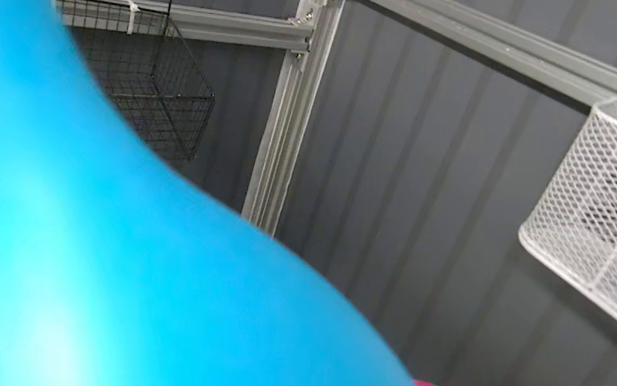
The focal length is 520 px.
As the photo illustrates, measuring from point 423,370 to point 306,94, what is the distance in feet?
1.290

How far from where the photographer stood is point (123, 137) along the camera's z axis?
60 mm

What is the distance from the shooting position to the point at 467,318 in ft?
2.050

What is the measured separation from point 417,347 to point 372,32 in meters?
0.383

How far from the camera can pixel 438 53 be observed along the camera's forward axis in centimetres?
62.9

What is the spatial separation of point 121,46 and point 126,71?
0.033 m

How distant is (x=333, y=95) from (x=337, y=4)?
118mm

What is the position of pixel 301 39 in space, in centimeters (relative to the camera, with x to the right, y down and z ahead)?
(-1.6, -20.5, 74.7)

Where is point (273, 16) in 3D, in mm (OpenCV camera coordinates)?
(-55, -233, 730)

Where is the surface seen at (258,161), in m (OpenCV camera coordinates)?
(-0.087, -0.049, 0.847)

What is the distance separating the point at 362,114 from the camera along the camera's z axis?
73.1 centimetres

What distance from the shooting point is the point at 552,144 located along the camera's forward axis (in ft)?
1.765

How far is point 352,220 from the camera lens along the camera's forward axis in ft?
2.487

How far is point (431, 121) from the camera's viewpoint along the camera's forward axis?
643mm

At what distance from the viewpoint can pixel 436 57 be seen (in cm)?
63.2

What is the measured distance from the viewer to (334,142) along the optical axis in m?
0.776
